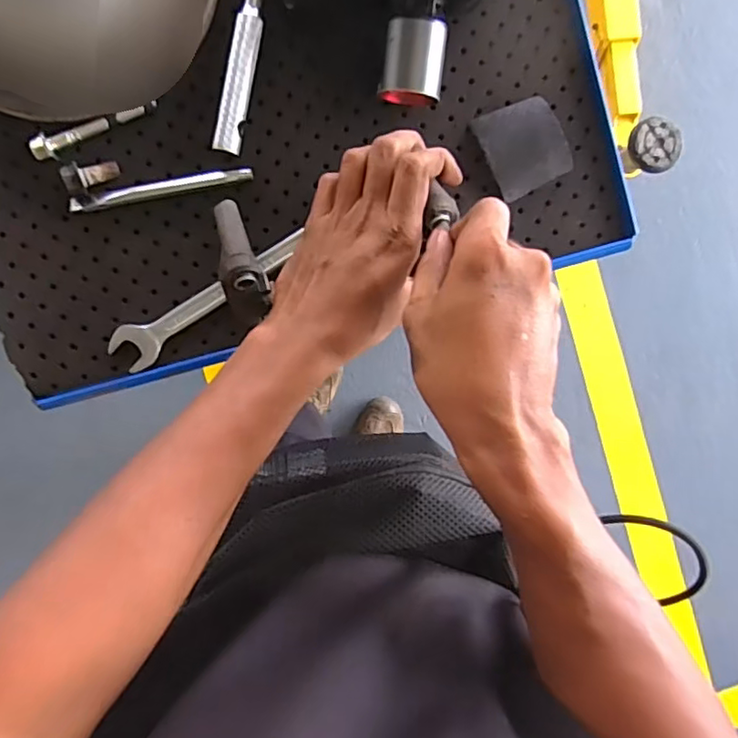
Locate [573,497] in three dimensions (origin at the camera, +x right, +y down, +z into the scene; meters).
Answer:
(0.106, 0.066, 0.311)

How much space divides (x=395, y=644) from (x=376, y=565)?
0.08 m

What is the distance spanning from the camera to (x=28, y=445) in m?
2.21

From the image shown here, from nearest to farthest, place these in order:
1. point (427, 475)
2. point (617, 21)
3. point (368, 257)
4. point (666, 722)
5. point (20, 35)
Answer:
point (666, 722), point (368, 257), point (427, 475), point (20, 35), point (617, 21)

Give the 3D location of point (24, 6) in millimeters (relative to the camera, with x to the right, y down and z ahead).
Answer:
(-300, -316, 521)

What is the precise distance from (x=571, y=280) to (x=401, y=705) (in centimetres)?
126.7

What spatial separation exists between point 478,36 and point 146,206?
0.28 meters

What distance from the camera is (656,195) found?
1.40 meters

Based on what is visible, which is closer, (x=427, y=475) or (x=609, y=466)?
(x=427, y=475)

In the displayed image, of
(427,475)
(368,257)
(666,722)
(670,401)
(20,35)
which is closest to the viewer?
(666,722)

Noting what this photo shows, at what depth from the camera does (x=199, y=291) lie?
448mm

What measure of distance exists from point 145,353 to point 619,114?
49.86 inches

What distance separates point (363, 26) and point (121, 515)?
36.3 centimetres

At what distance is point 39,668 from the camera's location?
28.4 cm

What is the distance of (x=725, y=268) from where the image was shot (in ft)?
4.76

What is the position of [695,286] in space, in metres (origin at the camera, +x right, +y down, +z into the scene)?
(0.805, -0.205, 1.456)

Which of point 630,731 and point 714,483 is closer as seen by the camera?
point 630,731

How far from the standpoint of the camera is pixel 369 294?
1.237 ft

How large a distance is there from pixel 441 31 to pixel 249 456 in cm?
31.1

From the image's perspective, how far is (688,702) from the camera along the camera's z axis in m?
0.30

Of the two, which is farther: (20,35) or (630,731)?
(20,35)

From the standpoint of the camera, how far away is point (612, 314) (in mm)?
1487

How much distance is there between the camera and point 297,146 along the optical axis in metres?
0.45
